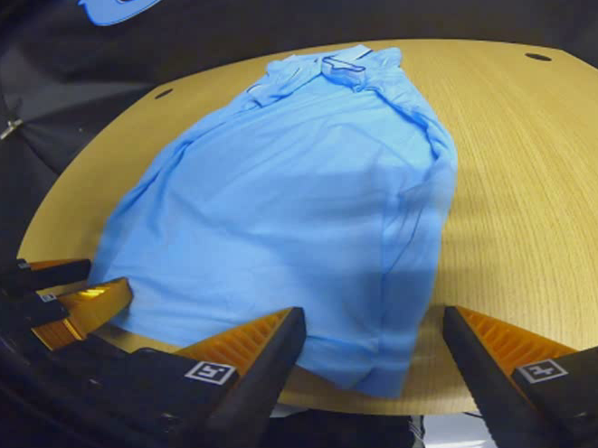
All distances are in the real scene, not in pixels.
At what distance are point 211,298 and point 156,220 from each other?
129 millimetres

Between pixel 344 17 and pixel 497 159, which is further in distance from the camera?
pixel 344 17

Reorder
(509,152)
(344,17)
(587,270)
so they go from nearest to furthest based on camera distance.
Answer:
(587,270)
(509,152)
(344,17)

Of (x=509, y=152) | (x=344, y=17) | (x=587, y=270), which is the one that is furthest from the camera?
(x=344, y=17)

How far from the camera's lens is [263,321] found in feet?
0.46

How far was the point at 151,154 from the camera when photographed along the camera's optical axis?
16.29 inches

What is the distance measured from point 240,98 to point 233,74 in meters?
0.25

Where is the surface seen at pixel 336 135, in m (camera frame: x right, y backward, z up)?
(0.034, -0.257, 0.099)

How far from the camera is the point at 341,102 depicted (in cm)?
30.0

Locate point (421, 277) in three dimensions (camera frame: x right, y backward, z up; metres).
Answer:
(0.072, -0.151, -0.038)

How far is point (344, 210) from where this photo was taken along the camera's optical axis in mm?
199

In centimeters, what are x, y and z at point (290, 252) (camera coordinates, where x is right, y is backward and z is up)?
(-0.6, -19.5, -2.3)

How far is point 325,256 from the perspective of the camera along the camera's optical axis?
0.18 m

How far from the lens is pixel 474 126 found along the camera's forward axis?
0.687 ft

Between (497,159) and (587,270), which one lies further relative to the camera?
(497,159)

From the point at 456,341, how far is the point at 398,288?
2.12 inches

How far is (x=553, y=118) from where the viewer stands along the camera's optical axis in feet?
0.58

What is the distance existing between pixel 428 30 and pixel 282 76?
380mm

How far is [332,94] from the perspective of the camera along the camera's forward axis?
0.32 m

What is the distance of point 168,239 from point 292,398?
18.8 cm

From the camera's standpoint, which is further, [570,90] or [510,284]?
[570,90]

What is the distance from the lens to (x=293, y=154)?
0.849ft

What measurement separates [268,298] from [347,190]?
110mm
